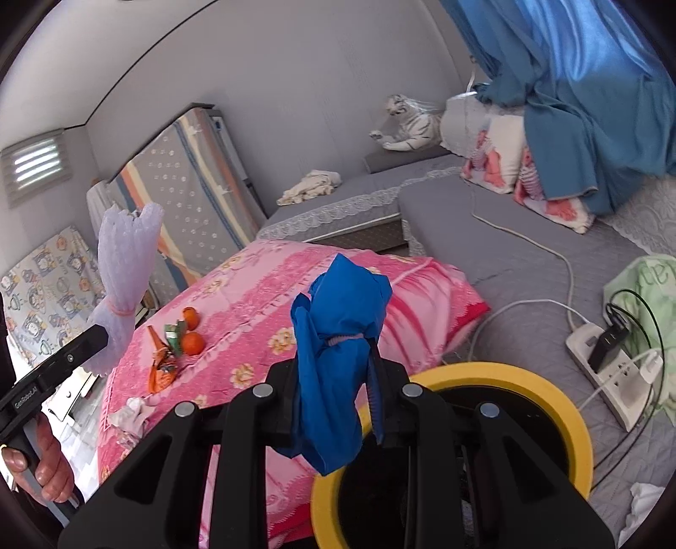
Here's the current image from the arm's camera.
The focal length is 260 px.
Can you tell how far the surface at (159, 123) is from the camera? Maybe 2.00 m.
What distance is the surface at (252, 119) from the camera at? Roughly 2.05 m.
Range to the surface at (270, 91)? About 1.91 m.
From where this photo was taken, how far away is the surface at (256, 335)? I'd say 0.39 m.
